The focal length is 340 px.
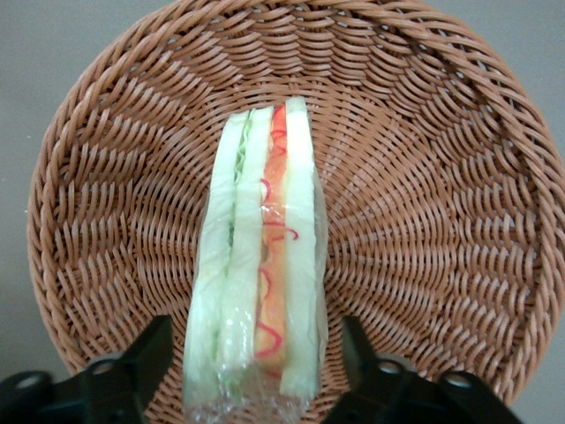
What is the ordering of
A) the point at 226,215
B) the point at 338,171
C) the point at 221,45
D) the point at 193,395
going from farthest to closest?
the point at 338,171
the point at 221,45
the point at 226,215
the point at 193,395

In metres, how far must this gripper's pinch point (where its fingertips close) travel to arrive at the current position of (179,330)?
0.10

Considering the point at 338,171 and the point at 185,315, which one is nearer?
the point at 338,171

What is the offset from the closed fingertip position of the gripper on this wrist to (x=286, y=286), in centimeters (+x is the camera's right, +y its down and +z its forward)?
(1.3, -2.6, -3.5)

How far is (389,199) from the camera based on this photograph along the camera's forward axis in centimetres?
21.6

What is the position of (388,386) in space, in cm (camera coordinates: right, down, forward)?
(3.0, 5.0, 10.0)

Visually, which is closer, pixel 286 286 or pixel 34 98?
pixel 286 286

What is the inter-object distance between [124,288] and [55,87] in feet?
0.47

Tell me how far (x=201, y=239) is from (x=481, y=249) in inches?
6.60

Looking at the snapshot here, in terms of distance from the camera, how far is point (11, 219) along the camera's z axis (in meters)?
0.25

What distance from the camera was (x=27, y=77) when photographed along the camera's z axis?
0.747 feet

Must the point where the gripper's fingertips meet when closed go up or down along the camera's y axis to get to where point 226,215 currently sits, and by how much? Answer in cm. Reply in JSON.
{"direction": "up", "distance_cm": 5.3}

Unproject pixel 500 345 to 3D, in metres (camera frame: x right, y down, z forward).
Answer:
(0.123, 0.074, 0.194)

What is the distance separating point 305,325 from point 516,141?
13.5cm

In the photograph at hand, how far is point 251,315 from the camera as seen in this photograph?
0.12m

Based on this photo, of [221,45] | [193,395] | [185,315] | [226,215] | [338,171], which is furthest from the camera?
[185,315]

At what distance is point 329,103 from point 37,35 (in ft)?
0.64

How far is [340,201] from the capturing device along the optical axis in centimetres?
21.9

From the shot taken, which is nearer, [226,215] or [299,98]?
[226,215]

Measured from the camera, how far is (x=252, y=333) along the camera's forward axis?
0.12 m

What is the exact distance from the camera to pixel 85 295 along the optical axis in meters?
0.21

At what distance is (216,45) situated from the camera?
18.1 cm

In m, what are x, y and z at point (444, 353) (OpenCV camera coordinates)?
(0.102, 0.088, 0.218)

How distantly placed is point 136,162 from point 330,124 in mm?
125

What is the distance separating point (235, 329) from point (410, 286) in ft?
0.47

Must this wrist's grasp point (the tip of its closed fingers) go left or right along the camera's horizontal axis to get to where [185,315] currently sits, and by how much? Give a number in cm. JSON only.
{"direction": "left", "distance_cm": 5.7}

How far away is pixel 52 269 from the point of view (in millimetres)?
195
